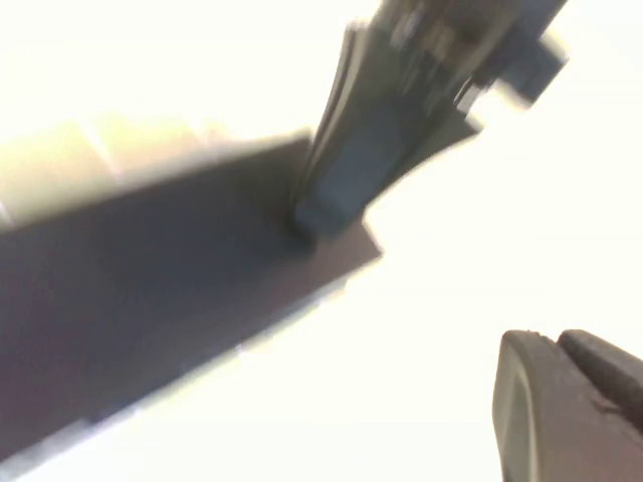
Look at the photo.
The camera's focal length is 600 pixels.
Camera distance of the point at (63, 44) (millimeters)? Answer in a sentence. Measured from the camera, the point at (63, 44) is 269 mm away.
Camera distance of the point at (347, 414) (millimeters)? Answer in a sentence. Measured from the camera, the point at (347, 414) is 260 mm away.
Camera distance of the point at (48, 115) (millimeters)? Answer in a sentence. Measured from the camera, the point at (48, 115) is 253 mm away.
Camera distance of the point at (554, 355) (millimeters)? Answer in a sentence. Measured from the camera, the point at (554, 355) is 96 mm away.
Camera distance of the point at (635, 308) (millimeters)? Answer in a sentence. Measured from the camera, the point at (635, 308) is 384 mm away.
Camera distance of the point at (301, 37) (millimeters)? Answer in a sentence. Measured from the camera, the point at (301, 37) is 341 mm away.
